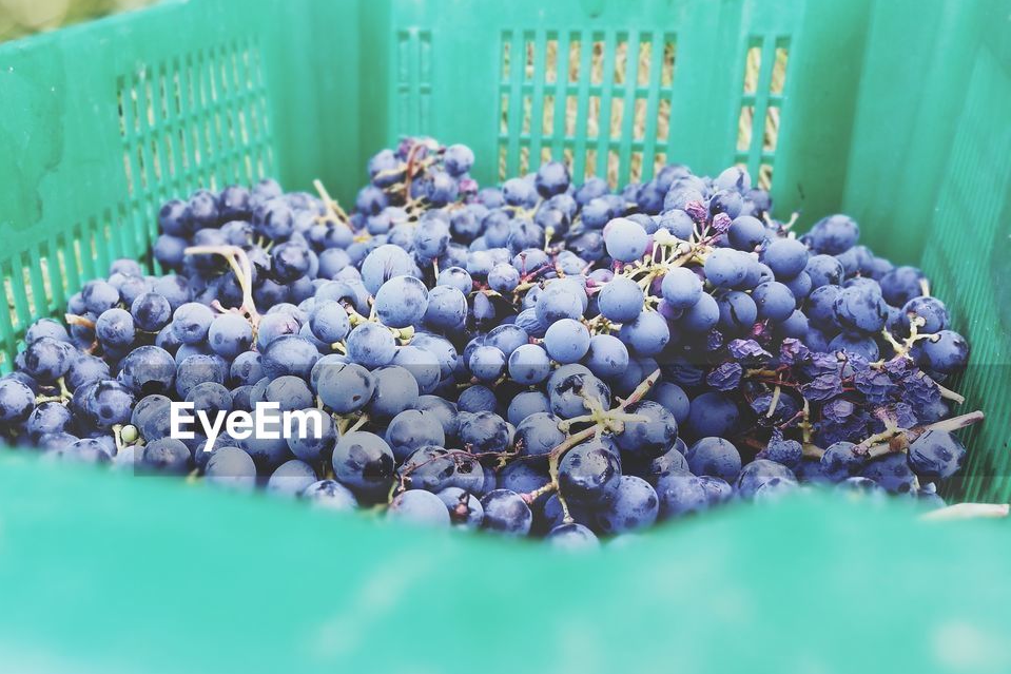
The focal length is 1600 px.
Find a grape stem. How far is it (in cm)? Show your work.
Position in the image: (239, 274)
Opposite edges: (218, 247), (259, 319)
Span in pixels = sqrt((259 - 218)**2 + (319 - 247)**2) = 83 px
Actual span ~ 2.4 cm
Distance from the camera = focal length * actual span / span in pixels = 1600 * 2.4 / 83 = 46.3 cm
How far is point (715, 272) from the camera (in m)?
0.417
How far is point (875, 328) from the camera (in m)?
0.426
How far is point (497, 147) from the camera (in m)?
0.546
